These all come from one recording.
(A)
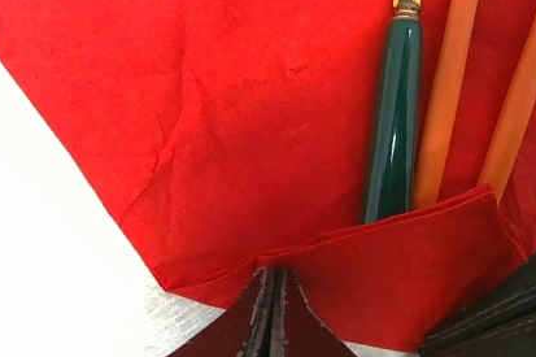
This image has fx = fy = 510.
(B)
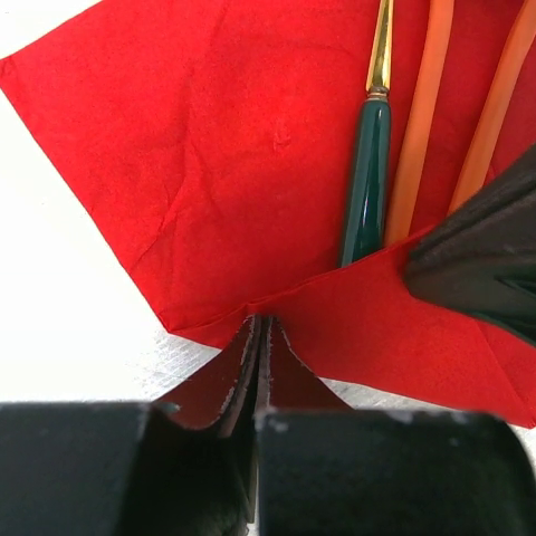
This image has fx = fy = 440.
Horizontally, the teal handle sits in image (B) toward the right.
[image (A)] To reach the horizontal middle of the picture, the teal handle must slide left.
